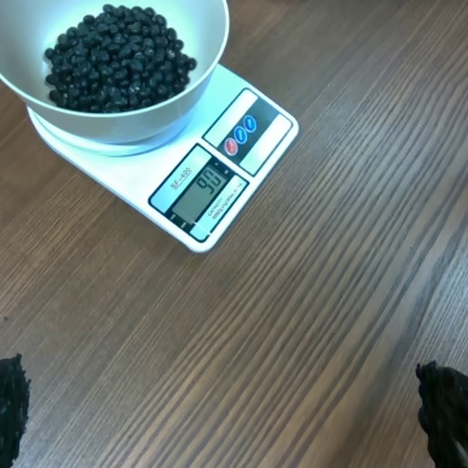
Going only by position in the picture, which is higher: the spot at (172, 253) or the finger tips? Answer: The spot at (172, 253).
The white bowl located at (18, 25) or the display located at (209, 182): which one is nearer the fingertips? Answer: The display.
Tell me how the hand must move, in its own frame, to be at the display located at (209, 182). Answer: Left 0.018 m / down 0.041 m / forward 0.256 m.
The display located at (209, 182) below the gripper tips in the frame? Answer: No.
